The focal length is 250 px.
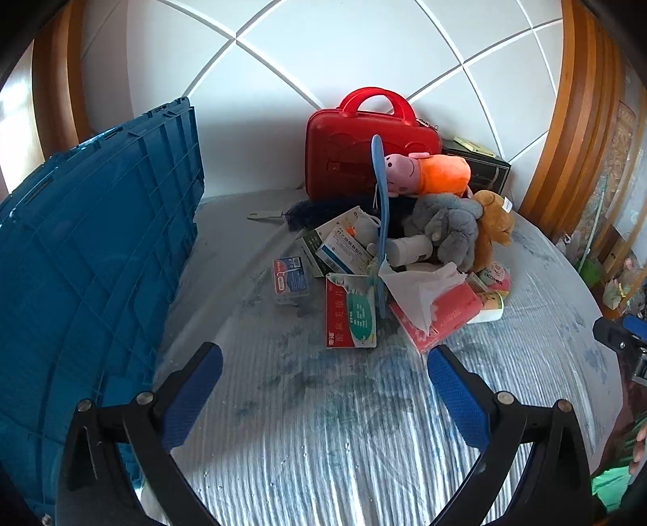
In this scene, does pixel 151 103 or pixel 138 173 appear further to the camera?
pixel 151 103

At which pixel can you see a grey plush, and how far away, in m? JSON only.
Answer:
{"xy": [449, 226], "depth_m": 0.359}

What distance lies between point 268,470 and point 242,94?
707 millimetres

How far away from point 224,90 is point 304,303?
1.716 ft

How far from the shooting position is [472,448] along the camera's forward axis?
0.749 feet

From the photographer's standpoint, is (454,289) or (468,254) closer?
(454,289)

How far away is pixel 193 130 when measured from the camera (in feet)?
1.087

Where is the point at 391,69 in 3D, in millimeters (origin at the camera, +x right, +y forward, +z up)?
(170, 447, 505)

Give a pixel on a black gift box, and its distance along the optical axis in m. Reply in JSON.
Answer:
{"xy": [481, 168], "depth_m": 0.545}

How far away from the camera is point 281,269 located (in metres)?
0.402

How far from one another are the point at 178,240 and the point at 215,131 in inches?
14.31

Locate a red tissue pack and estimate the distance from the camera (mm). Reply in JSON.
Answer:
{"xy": [440, 312], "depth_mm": 298}

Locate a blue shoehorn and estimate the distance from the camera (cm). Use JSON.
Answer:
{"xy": [382, 226], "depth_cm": 37.1}

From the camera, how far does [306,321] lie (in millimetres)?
372

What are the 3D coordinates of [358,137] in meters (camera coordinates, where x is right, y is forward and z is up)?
(0.070, 0.429, 0.263)

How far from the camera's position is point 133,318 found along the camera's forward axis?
201 mm

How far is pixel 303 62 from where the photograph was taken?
41.9 centimetres

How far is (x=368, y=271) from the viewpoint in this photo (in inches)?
15.43

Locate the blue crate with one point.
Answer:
(93,251)

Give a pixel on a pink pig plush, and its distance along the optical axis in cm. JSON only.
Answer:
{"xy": [424, 172], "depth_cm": 39.8}

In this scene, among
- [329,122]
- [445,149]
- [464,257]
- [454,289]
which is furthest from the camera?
[445,149]

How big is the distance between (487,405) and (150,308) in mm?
317

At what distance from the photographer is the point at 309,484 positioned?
0.690 feet
